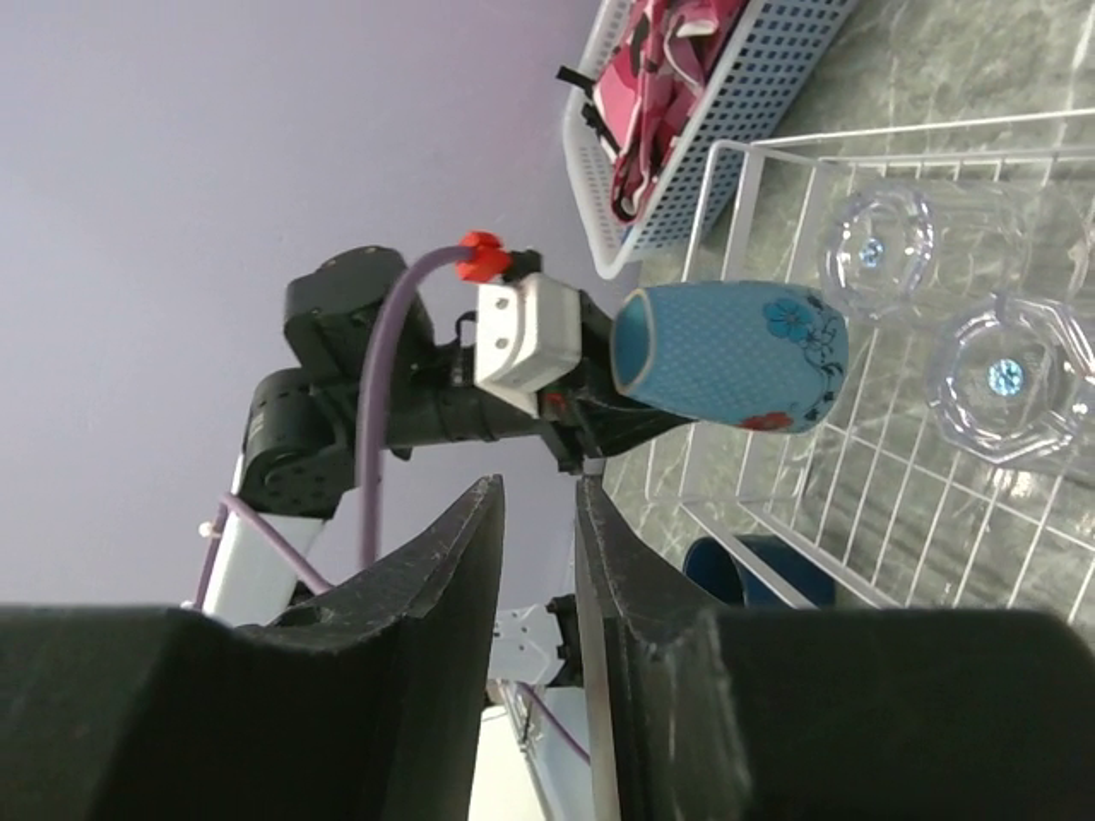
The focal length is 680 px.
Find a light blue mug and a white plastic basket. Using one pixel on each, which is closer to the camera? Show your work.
Light blue mug: pixel (743, 354), depth ≈ 32.7 cm
White plastic basket: pixel (777, 43), depth ≈ 48.6 cm
Comparison: 32.7 < 48.6
Closer to the camera: light blue mug
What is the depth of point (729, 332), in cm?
32.7
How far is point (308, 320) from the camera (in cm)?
33.3
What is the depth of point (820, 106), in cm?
53.3
